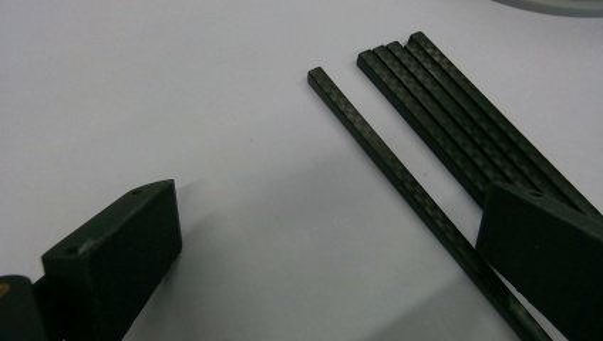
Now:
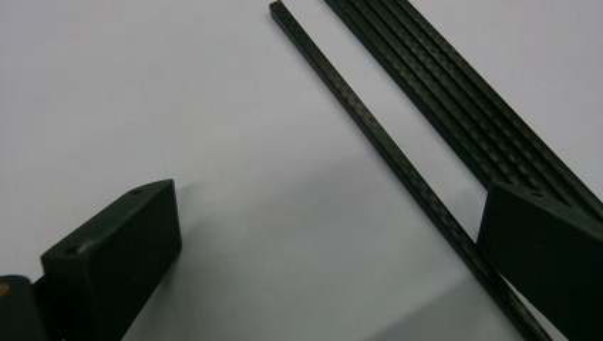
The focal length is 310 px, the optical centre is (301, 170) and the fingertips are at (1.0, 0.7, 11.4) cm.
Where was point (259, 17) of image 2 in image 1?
[297, 84]
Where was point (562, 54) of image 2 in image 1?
out of view
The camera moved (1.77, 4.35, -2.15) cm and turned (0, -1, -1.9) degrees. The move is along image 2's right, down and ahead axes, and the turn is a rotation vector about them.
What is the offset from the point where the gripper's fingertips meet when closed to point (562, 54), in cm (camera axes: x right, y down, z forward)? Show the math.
In image 1: out of view, so can't triangulate
Estimated depth ~ 13.4 cm
Right of the camera = (x - centre x) * depth / focal length = (562 - 301) * 13.4 / 310 = 11.3 cm
Down from the camera = (y - centre y) * depth / focal length = (54 - 170) * 13.4 / 310 = -5.0 cm
Offset = (right, down, depth) - fingertips = (11.3, -5.0, 13.4) - (1.0, 0.7, 11.4) = (10.3, -5.7, 2.0) cm
Between the fingers? no
